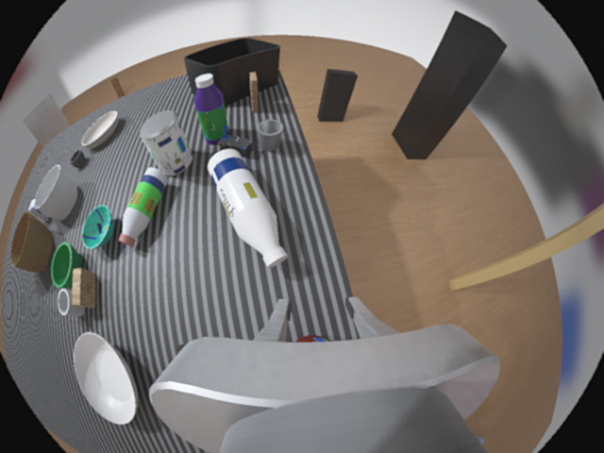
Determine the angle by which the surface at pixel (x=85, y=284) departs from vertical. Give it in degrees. 1 deg.
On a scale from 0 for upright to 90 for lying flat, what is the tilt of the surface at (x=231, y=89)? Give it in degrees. 0 deg.
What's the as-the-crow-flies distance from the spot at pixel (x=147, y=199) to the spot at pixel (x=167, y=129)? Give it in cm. 11.9 centimetres.
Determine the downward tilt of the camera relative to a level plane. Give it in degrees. 65 deg.
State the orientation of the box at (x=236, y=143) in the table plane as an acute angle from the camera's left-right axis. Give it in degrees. 17 deg.
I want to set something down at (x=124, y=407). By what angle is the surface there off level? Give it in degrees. 34 deg.
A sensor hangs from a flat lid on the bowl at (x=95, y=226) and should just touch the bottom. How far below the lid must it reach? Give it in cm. 3.4 centimetres.
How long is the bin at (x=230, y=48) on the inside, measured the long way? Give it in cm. 21.3 centimetres.
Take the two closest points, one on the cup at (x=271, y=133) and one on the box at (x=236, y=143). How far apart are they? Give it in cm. 1.3 centimetres.
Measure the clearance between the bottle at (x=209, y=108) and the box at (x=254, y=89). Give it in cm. 8.2 centimetres.
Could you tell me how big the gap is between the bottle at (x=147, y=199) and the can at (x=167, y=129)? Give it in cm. 1.6 centimetres.
